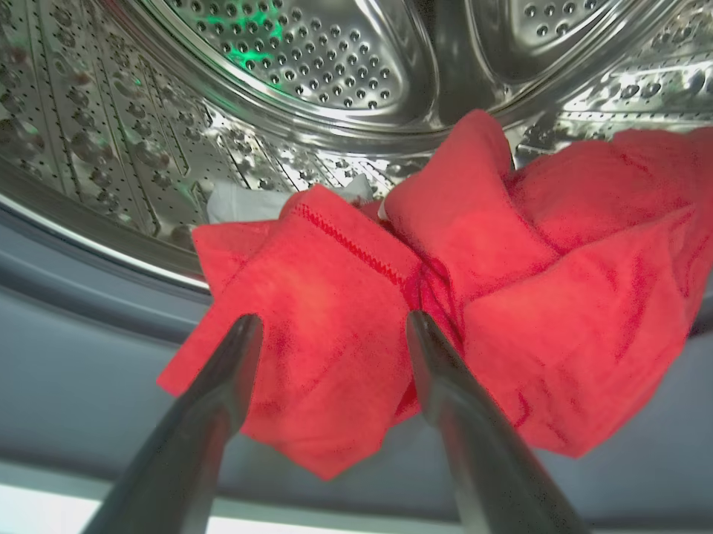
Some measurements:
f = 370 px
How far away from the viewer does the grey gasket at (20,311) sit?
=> approx. 5.2 in
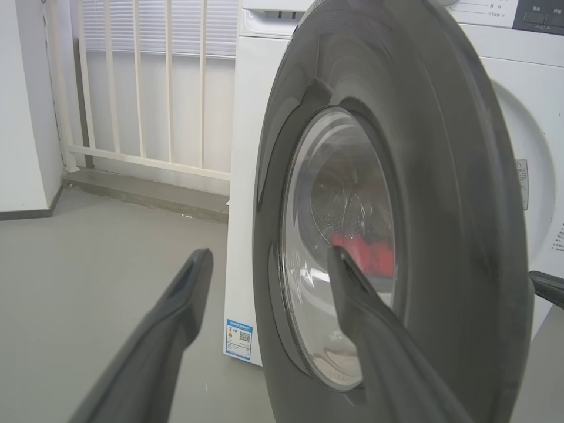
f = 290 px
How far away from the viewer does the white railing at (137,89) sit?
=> approx. 49.0 in
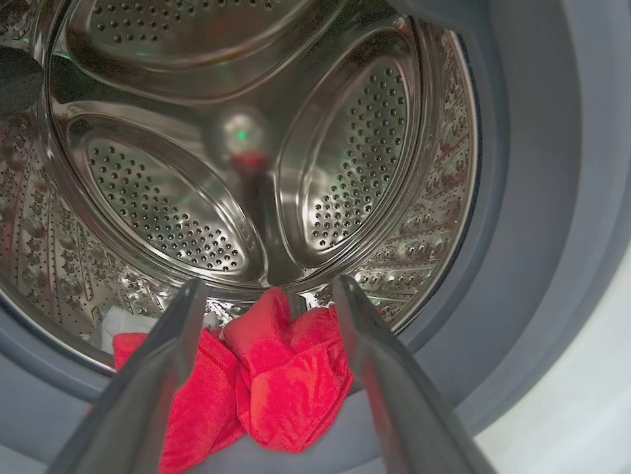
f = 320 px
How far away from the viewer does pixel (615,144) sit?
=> approx. 3.5 in
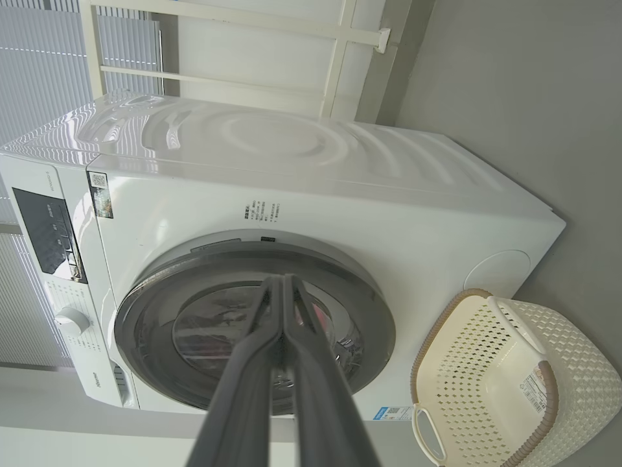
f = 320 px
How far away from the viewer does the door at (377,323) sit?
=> approx. 17.9 in
